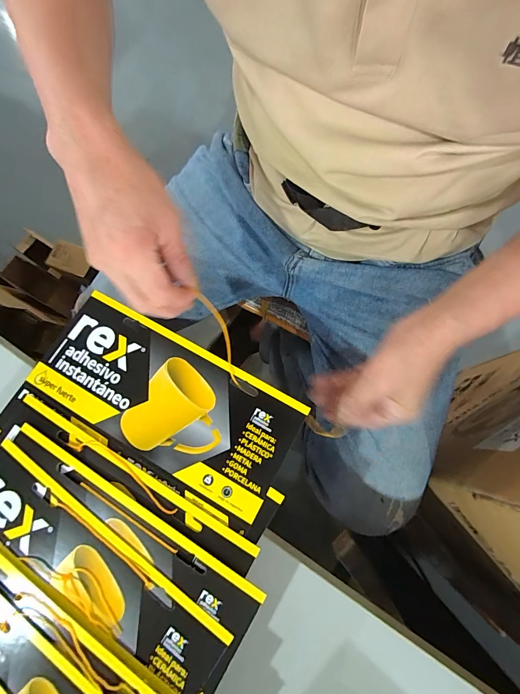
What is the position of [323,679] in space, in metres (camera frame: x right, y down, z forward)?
(0.050, 0.258, 0.260)

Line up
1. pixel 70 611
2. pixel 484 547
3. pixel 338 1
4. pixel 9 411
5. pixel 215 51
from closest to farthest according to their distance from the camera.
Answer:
pixel 338 1
pixel 70 611
pixel 9 411
pixel 484 547
pixel 215 51

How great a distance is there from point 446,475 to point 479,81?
36.2cm

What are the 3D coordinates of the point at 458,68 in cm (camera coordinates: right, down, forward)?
(11.1, -15.5, 18.6)

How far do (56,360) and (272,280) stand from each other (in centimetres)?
26.2

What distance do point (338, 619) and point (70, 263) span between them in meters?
1.022

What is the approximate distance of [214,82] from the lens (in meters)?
1.286

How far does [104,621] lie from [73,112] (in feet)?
1.139

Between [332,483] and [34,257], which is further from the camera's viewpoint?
[34,257]

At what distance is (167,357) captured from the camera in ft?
0.944

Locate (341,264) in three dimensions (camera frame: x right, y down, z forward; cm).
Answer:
(9.0, -9.1, 36.8)

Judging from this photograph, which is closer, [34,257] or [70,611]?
[70,611]

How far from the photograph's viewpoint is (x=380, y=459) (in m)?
0.373

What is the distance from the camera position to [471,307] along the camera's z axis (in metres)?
0.273

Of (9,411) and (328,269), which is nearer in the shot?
(9,411)

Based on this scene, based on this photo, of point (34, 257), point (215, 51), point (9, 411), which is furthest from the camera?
point (215, 51)

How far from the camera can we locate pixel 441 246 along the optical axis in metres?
0.337

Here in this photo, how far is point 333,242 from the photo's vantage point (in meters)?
0.350

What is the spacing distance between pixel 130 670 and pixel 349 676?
0.164m

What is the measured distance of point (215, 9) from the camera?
0.225 meters

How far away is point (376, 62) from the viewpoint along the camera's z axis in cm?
20.1

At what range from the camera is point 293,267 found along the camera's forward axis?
378 millimetres

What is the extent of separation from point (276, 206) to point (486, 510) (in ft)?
1.164
